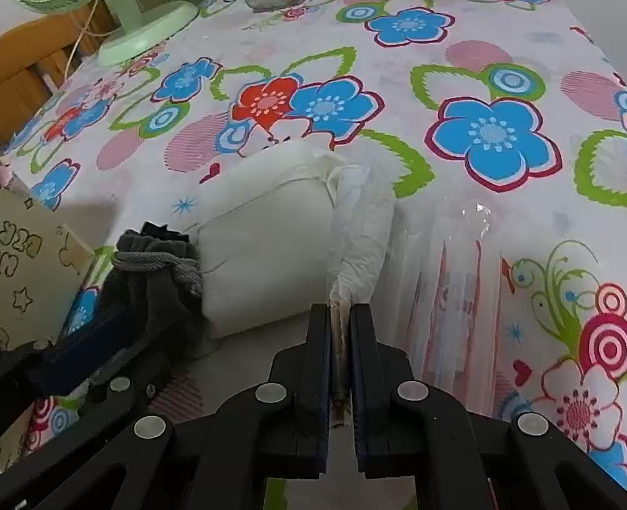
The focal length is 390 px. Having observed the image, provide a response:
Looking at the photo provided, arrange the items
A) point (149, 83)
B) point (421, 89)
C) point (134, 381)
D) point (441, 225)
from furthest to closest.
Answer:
point (149, 83), point (421, 89), point (441, 225), point (134, 381)

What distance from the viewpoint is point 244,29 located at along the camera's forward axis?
0.378m

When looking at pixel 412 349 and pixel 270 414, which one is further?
pixel 412 349

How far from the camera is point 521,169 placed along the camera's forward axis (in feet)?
0.592

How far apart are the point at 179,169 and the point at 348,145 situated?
0.117 meters

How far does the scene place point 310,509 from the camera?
4.74 inches

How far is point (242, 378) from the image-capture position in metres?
0.157

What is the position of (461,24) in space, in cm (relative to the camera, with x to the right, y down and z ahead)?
(13.2, -20.6, 28.4)

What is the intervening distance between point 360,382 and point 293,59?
29.6 centimetres

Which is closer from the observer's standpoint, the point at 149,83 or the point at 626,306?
the point at 626,306

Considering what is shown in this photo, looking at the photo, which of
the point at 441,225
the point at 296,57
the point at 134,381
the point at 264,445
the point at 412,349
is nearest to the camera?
the point at 264,445

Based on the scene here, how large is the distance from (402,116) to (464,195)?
7.5cm

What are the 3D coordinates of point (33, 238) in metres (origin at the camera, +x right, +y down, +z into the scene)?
(-0.154, -0.005, 0.171)

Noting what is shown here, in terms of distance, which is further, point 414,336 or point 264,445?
point 414,336

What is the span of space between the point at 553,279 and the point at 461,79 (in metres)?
0.161

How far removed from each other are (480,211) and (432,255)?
3.5 cm

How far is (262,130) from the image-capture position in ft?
0.808

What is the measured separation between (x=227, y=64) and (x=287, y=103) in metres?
0.117

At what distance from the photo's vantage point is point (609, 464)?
0.316 feet

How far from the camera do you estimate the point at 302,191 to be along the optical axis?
0.560 ft

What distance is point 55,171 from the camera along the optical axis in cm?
30.8

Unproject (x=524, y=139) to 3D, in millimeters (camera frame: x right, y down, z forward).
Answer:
(121, -65, 191)

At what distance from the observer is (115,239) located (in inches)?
8.90
